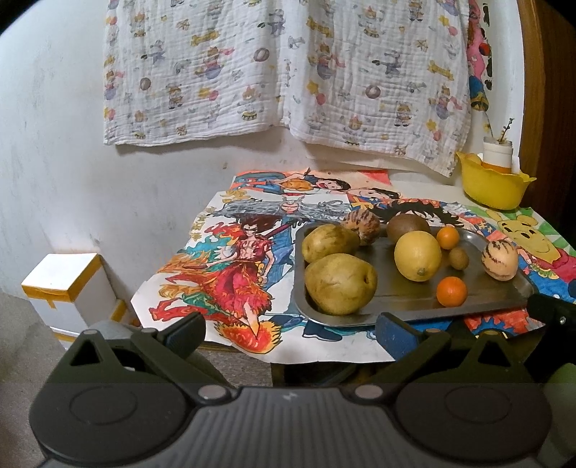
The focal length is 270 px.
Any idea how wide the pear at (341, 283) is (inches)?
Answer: 2.3 inches
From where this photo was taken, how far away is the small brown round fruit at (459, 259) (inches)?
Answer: 11.4 inches
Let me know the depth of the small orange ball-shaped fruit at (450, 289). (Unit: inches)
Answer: 8.9 inches
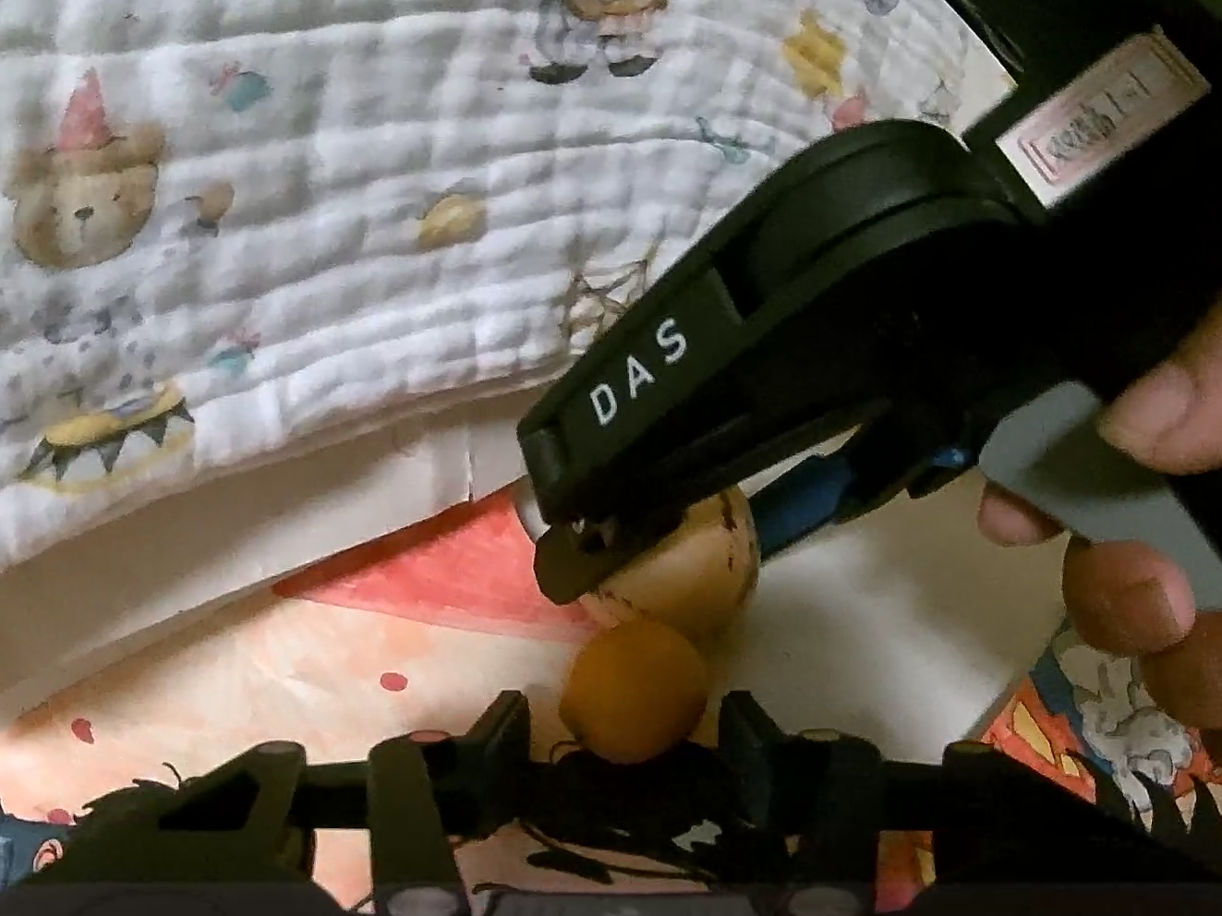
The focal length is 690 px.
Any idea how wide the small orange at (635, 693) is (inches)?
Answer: 1.3 inches
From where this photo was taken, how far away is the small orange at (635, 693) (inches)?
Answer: 5.9 inches
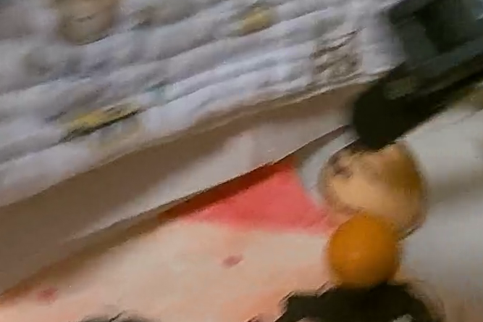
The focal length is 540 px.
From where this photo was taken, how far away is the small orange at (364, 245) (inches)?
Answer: 9.3 inches
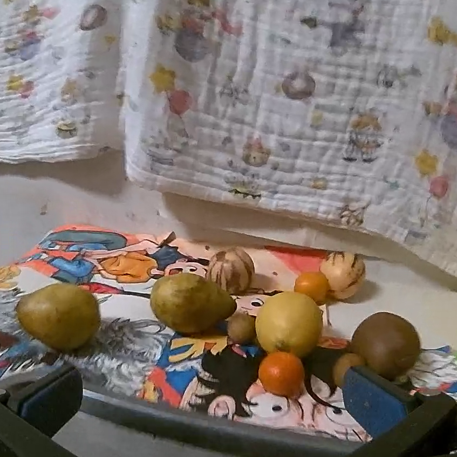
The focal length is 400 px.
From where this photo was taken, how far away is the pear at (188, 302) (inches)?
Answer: 13.1 inches
